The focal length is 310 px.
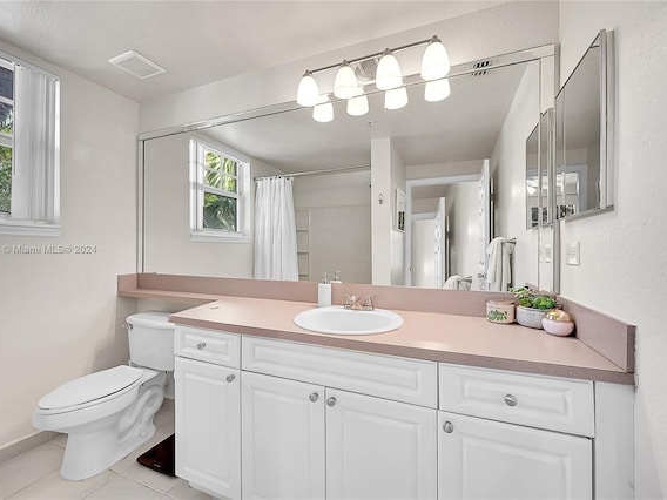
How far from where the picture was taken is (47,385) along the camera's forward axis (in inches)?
70.2

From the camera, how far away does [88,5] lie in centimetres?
139

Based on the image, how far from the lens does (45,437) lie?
1.78m

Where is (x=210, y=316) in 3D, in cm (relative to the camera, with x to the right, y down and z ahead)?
(-57, 31, 140)

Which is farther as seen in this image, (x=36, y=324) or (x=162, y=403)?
(x=162, y=403)

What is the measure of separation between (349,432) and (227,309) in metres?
0.86

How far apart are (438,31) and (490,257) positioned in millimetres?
1128

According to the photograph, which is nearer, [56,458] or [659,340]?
[659,340]

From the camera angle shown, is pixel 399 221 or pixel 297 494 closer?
pixel 297 494

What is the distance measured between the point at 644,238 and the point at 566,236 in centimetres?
48

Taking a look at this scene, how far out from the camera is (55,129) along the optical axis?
5.93 feet

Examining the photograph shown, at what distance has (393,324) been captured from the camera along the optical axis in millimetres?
1297

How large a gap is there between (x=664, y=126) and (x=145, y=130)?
2763mm

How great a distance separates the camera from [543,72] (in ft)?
4.46

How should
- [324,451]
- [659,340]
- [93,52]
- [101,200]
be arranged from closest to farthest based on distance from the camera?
[659,340] → [324,451] → [93,52] → [101,200]

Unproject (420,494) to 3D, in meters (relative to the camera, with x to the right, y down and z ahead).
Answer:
(0.28, 0.79, 1.00)

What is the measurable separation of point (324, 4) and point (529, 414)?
1783 millimetres

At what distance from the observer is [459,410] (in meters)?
0.96

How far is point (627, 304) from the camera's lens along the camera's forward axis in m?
0.82

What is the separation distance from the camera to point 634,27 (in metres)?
0.79

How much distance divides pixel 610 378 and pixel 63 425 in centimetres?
211

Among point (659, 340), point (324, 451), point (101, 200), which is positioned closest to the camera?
point (659, 340)

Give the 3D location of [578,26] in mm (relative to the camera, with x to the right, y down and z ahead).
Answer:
(871, -798, 1133)
